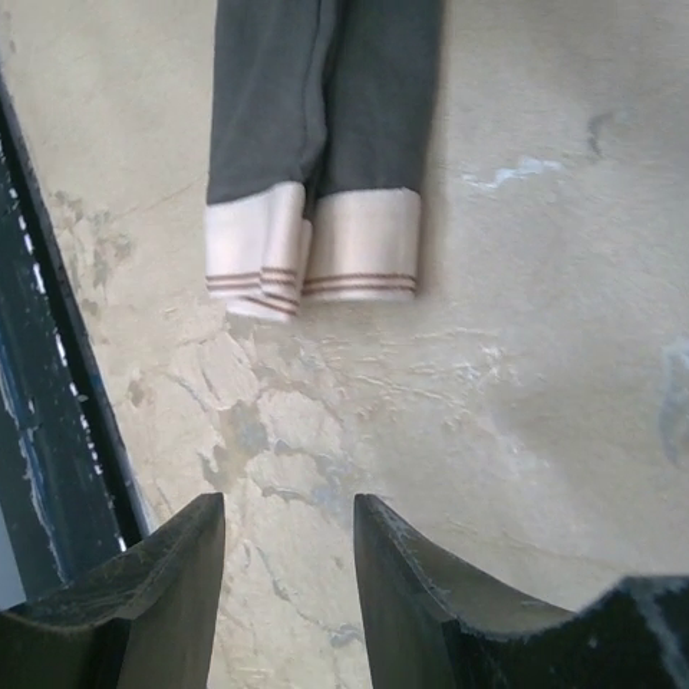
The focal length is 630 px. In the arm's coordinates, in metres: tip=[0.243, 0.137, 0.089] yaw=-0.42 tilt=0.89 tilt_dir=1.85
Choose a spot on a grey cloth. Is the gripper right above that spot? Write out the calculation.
Grey cloth: at (326, 63)
Going straight down, the gripper lands at: (439, 439)
Offset right in the picture ≈ -0.036 m
Offset up in the picture ≈ 0.126 m
Picture right, in the arm's axes = (cos(yaw), sin(yaw)) = (cos(-0.42), sin(-0.42)) = (0.913, -0.408)
Picture up, in the arm's axes = (-sin(yaw), cos(yaw)) = (0.408, 0.913)
Move = offset right * picture right + offset up * picture up = -0.036 * (0.913, -0.408) + 0.126 * (0.408, 0.913) = (0.019, 0.130) m
Target = tip + move = (0.243, 0.137) + (0.019, 0.130) = (0.262, 0.267) m
Length of the move = sqrt(0.019^2 + 0.130^2) = 0.131 m
Lined up (within 0.02 m)? 0.131 >= 0.02, so no
